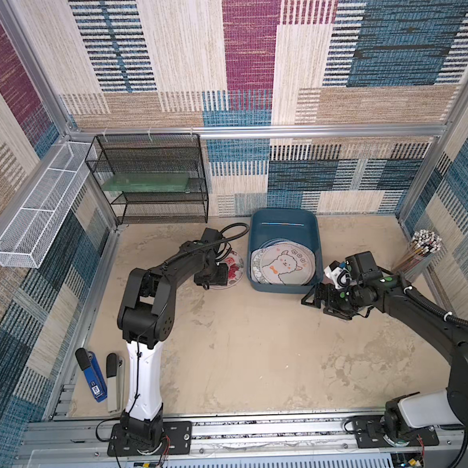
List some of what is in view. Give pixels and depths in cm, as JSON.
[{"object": "clear cup of pencils", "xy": [425, 243], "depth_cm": 89.9}]
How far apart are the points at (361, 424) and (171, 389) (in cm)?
50.3
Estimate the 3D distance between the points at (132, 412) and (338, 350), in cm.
57.4
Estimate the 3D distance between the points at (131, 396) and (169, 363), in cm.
24.8
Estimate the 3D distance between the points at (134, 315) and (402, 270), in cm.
84.9
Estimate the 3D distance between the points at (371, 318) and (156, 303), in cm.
52.0
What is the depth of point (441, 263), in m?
1.04
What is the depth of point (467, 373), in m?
0.44
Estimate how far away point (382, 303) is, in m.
0.63
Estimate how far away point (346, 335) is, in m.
0.92
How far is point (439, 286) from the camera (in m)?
1.05
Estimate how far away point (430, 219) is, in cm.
109.3
